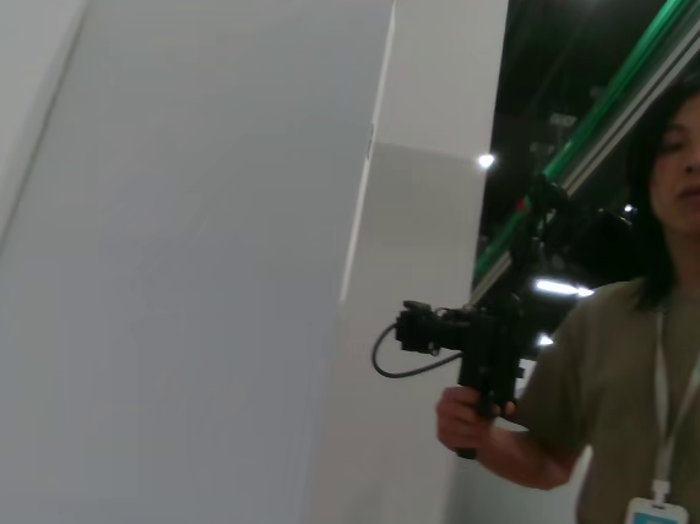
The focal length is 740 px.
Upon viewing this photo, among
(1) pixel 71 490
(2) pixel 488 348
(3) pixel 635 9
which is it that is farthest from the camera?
(3) pixel 635 9

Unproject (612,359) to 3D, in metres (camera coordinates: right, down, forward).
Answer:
(0.360, 0.134, 1.047)

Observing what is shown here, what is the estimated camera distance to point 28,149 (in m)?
0.885

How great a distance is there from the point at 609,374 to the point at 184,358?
22.88 inches

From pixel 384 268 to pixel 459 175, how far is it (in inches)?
14.40

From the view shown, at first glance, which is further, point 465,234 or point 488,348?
point 465,234

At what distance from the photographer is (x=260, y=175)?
2.990ft

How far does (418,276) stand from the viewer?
80.35 inches

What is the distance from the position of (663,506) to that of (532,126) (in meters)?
3.945

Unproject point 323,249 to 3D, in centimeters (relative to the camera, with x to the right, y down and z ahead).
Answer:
(-3.2, -1.5, 88.5)

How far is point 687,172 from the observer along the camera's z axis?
988 millimetres

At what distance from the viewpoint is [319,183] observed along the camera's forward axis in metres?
0.914

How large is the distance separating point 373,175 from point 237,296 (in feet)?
4.386

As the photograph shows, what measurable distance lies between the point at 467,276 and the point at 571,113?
278.6 cm

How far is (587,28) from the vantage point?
13.373 feet

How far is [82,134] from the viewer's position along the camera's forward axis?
0.907m

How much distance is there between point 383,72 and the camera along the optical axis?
99.1 cm

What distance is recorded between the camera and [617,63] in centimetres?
416.6

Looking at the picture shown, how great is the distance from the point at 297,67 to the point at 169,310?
36.0 centimetres

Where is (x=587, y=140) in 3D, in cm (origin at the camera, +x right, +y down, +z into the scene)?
(126.2, -65.0, 404.5)

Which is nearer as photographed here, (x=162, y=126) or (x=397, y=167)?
(x=162, y=126)

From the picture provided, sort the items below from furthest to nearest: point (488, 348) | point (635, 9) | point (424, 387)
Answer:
point (635, 9)
point (424, 387)
point (488, 348)

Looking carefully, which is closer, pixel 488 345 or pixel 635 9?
pixel 488 345
